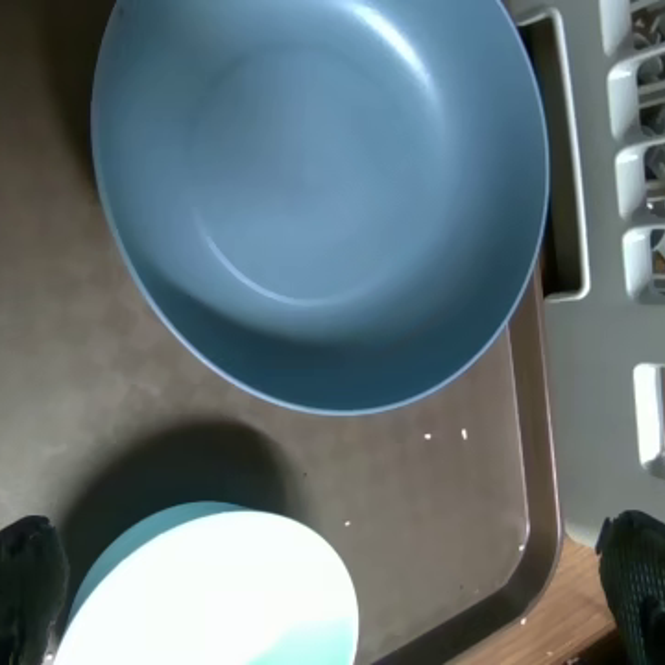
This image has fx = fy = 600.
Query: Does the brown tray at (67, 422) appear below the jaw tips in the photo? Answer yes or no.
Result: No.
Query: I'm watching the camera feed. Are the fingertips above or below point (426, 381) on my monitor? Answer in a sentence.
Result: The fingertips appear below point (426, 381) in the picture.
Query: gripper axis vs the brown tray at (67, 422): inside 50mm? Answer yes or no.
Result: No.
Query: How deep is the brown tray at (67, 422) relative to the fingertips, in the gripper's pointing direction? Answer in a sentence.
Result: The approach-axis offset between the TCP and the brown tray at (67, 422) is 4.9in.
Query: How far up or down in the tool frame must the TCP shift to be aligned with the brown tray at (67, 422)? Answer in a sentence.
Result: The TCP, moving up or down in the gripper's frame to center on the brown tray at (67, 422), needs to go 2.4in down.
